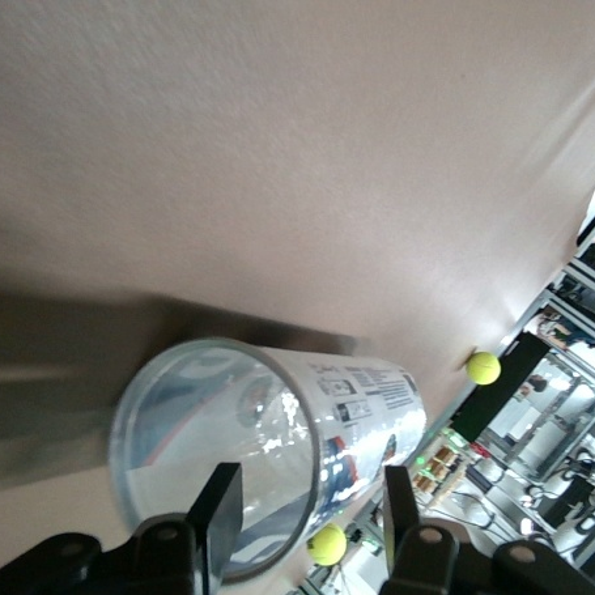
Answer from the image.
<question>Would tapping the ball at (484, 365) from the right move it closer to the middle of the image?</question>
<answer>yes</answer>
<question>Which side, right or left, should the arm veer to deliberately nudge the ball?</question>
<answer>right</answer>
